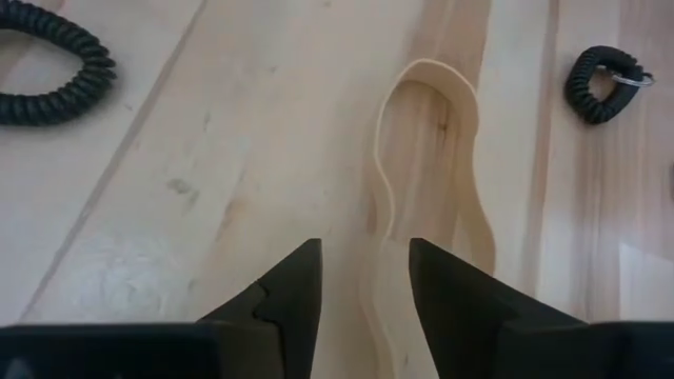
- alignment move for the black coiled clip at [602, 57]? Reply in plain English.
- Adjust 13.9 centimeters right and 6.2 centimeters up.
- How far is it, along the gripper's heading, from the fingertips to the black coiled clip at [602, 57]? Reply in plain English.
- Close to 11.0 centimeters.
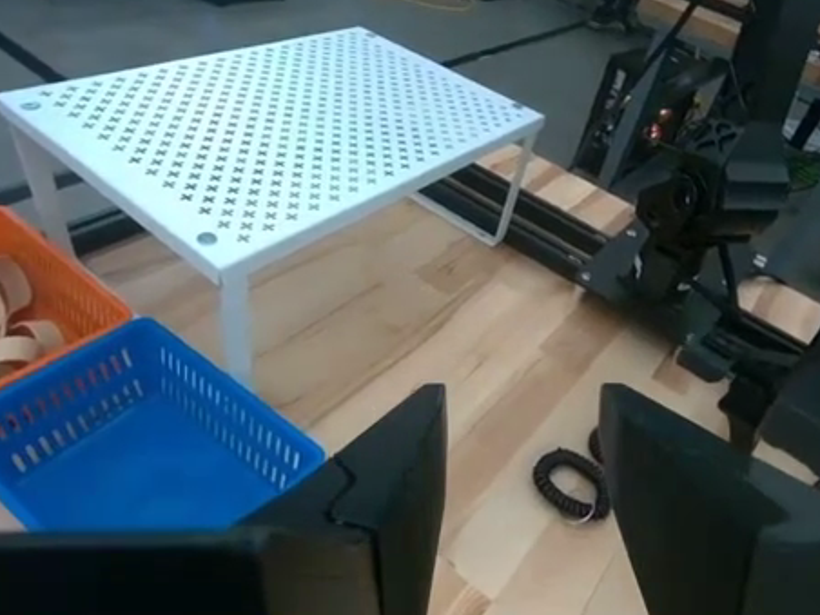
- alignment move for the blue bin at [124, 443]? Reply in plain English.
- Adjust 22.5 centimeters left and 14.4 centimeters down.
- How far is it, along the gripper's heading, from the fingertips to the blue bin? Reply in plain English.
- Close to 20.6 centimeters.
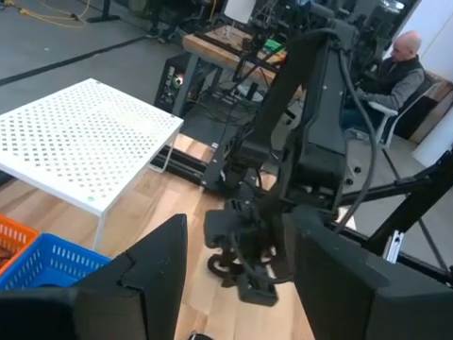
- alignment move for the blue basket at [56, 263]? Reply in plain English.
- Adjust 23.1 centimeters left and 21.0 centimeters down.
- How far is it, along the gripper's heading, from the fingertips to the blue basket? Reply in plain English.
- Close to 26.1 centimeters.
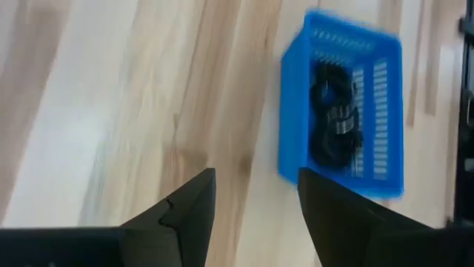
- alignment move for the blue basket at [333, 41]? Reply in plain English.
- Adjust 8.2 centimeters right and 6.3 centimeters up.
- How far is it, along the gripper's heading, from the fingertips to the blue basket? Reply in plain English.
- Close to 15.3 centimeters.
